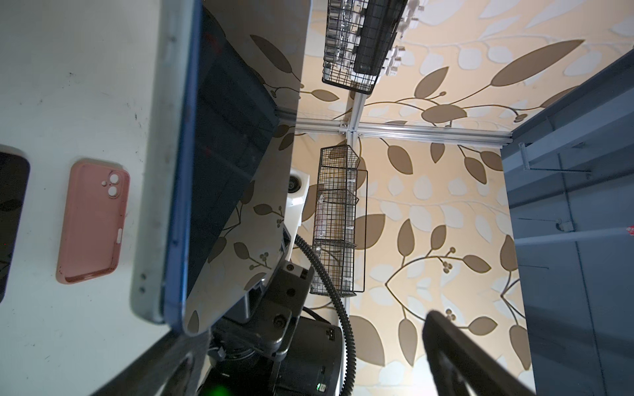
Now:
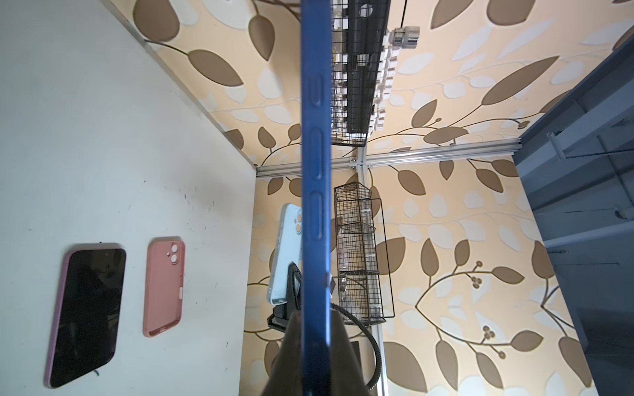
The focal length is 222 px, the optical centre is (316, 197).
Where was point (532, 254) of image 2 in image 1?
[501, 247]
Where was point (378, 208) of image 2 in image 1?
[363, 181]
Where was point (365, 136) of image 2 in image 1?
[373, 79]
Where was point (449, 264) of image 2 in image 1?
[424, 246]
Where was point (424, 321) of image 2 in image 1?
[392, 299]
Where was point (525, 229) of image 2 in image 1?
[499, 222]
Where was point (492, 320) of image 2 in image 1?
[455, 305]
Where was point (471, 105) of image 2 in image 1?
[480, 82]
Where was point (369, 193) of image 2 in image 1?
[356, 162]
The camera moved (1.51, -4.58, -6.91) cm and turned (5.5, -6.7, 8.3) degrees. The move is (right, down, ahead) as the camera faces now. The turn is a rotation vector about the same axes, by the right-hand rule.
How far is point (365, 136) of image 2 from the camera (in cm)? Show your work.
In image 1: (373, 79)
Lens distortion: small, but non-square pixels can throw off triangulation
Depth by eye ≈ 43.0 cm
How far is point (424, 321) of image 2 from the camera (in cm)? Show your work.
In image 1: (392, 299)
Lens distortion: small, but non-square pixels can throw off triangulation
Depth by eye ≈ 66.0 cm
